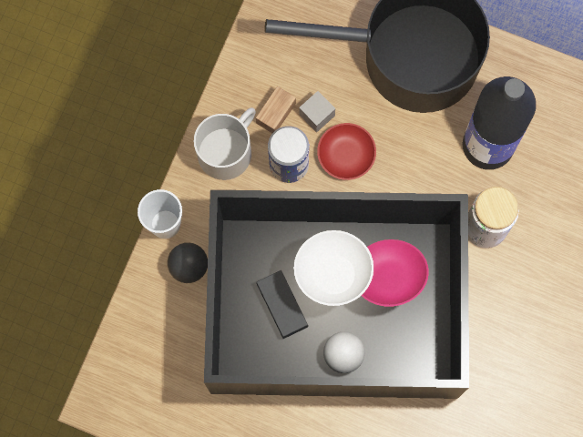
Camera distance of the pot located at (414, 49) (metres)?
2.48 meters
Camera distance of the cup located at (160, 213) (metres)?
2.43 meters
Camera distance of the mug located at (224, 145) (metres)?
2.45 meters
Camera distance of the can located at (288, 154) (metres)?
2.32 meters
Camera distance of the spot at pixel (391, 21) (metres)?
2.50 meters
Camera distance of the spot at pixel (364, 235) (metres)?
2.42 meters
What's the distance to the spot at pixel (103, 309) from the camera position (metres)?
3.34 meters
